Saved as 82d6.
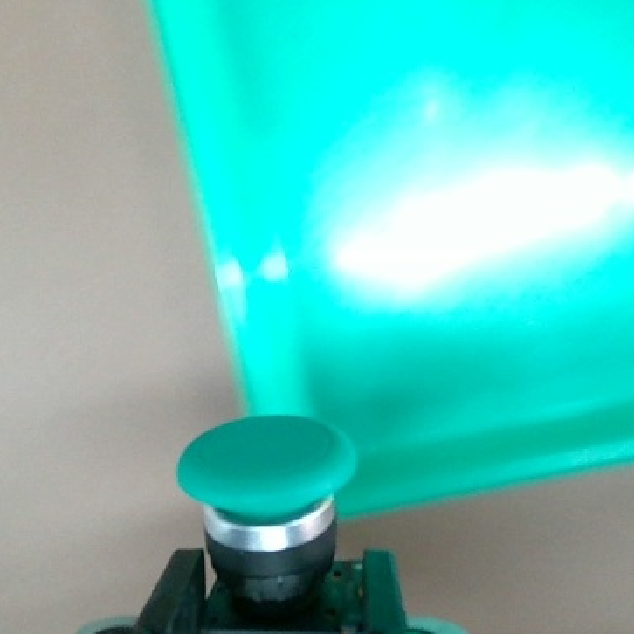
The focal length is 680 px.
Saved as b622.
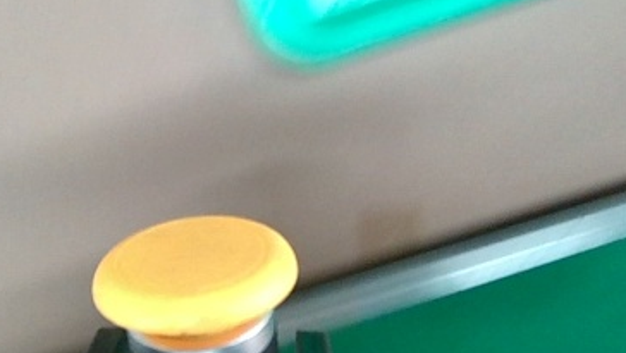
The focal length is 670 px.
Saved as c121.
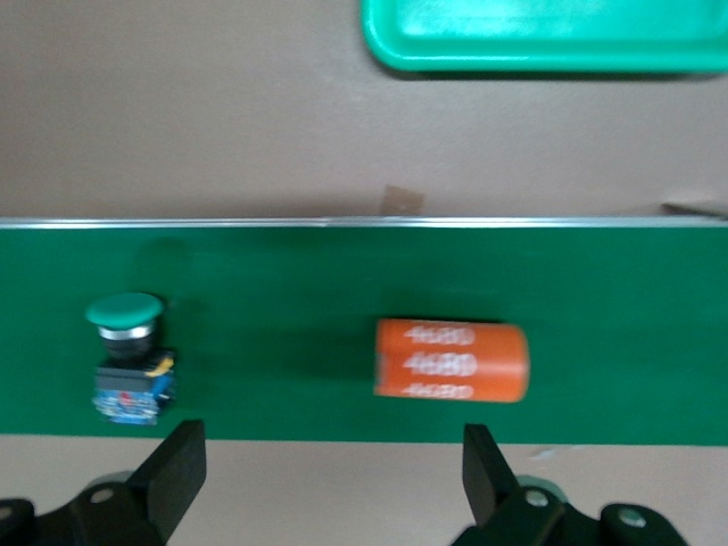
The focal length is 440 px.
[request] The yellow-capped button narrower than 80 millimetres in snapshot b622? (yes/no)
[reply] Yes.
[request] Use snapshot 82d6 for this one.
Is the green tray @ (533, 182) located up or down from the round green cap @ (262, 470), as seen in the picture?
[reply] up
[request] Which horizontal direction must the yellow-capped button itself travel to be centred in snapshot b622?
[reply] right
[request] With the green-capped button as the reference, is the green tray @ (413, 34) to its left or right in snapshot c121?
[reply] right
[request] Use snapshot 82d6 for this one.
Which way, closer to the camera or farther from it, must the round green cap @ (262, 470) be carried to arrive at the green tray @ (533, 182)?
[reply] farther
